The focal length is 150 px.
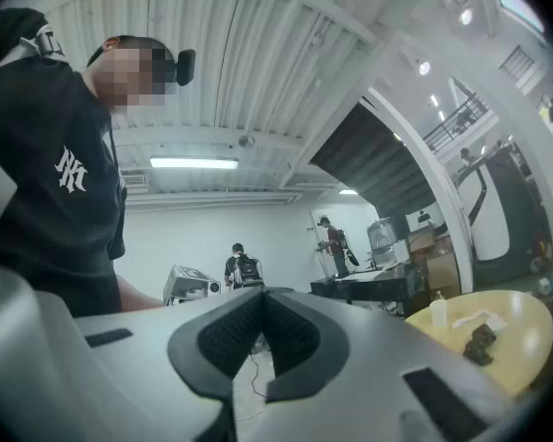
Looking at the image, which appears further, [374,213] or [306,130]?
[374,213]

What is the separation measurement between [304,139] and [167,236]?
2.988m

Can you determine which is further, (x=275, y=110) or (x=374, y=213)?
(x=374, y=213)

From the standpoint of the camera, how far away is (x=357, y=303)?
155.3cm

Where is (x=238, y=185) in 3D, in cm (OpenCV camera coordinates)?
(-82.3, -76.4, 311.6)

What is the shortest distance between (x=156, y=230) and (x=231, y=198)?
5.259 feet

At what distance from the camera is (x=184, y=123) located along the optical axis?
1.451 m

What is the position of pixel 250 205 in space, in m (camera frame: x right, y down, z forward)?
(-0.595, -0.348, 3.346)

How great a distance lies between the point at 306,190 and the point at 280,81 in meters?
2.704

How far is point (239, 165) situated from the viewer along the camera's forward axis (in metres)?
2.419

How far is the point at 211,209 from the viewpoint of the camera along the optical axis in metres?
2.956

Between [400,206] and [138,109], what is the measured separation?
459.2cm

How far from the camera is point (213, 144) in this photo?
192.0 cm

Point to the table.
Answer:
(512, 336)

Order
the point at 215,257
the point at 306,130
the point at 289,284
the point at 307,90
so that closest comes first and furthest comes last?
the point at 307,90
the point at 306,130
the point at 215,257
the point at 289,284

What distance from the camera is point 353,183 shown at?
2758mm

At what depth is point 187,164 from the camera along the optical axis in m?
1.698

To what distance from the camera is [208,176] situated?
2.570m
